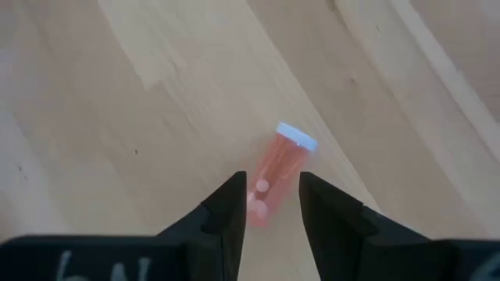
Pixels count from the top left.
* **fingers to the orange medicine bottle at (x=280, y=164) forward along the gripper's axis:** 5.5 centimeters
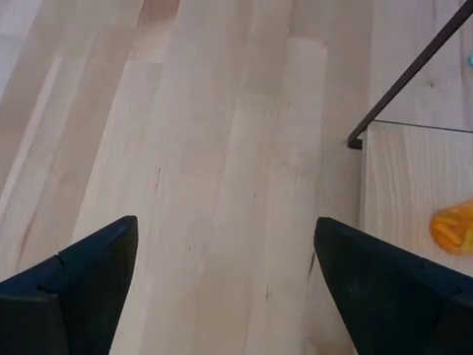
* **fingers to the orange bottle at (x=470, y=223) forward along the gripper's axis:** 9.7 centimeters
